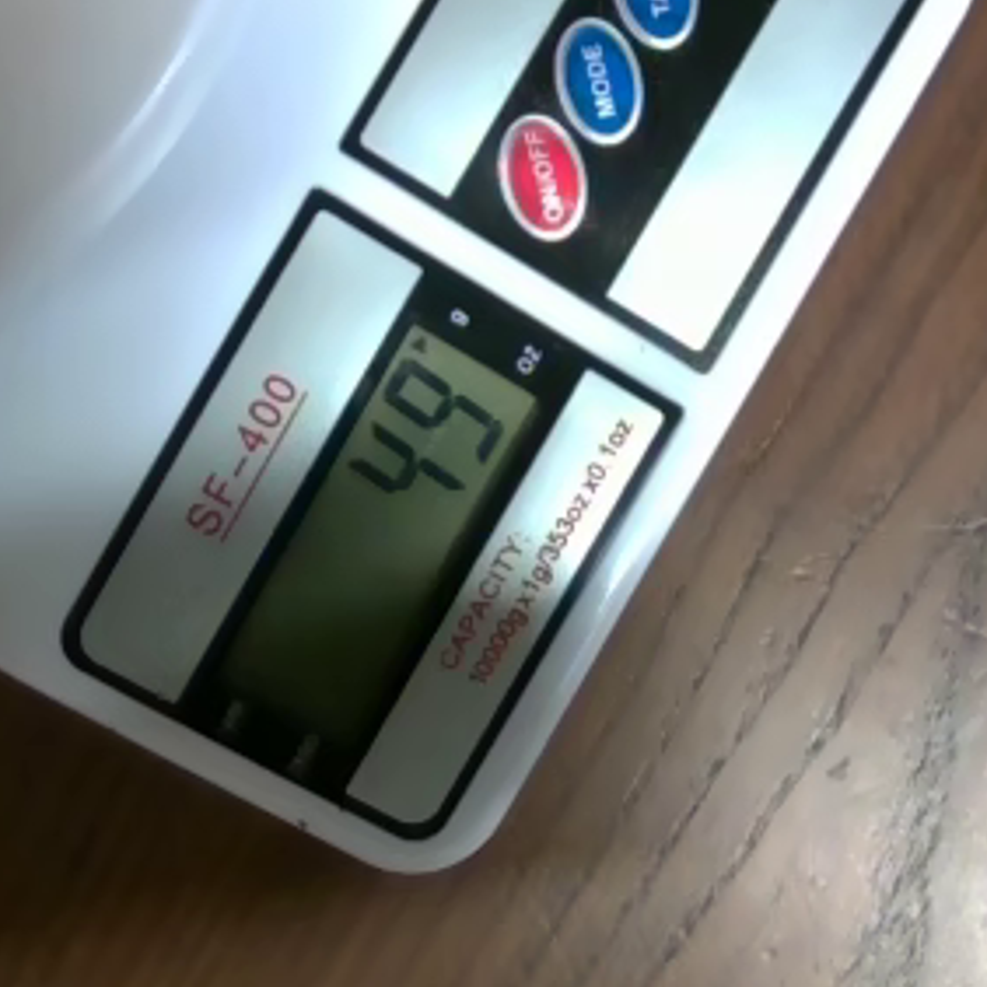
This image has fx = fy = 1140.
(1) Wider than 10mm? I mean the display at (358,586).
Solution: yep
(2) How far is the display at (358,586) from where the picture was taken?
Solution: Maybe 5.9in.
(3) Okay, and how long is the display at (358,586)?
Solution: 2.1in end to end.
